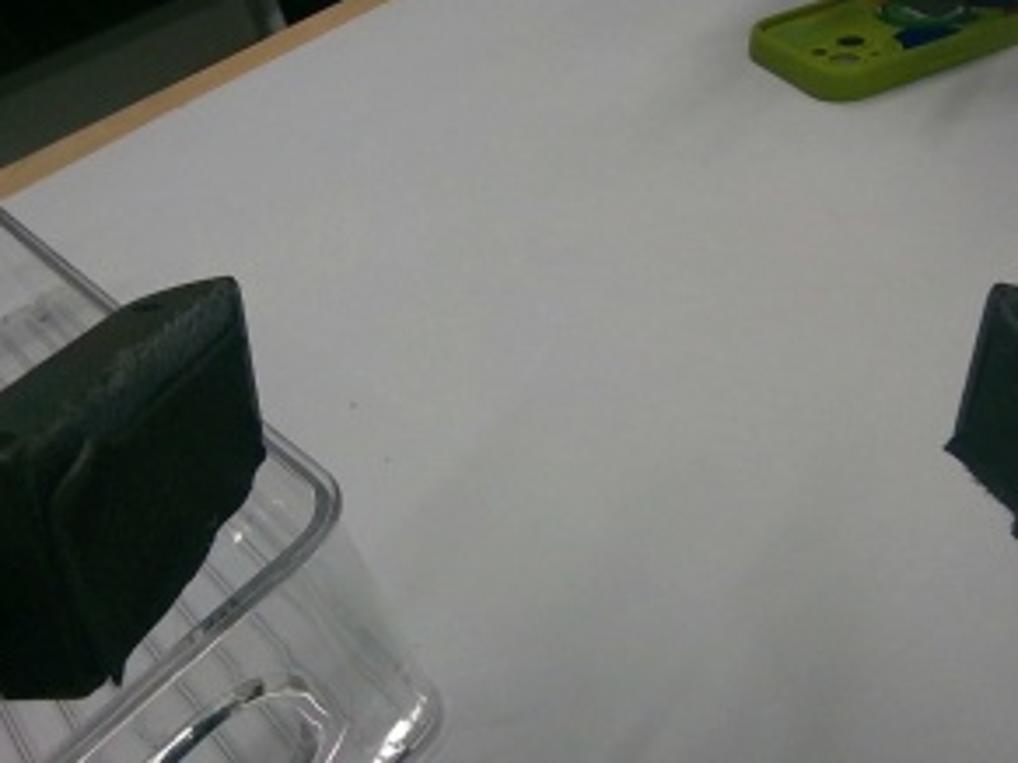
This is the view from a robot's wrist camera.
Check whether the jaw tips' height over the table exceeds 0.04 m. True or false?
True.
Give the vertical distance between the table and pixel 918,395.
0.000 m.
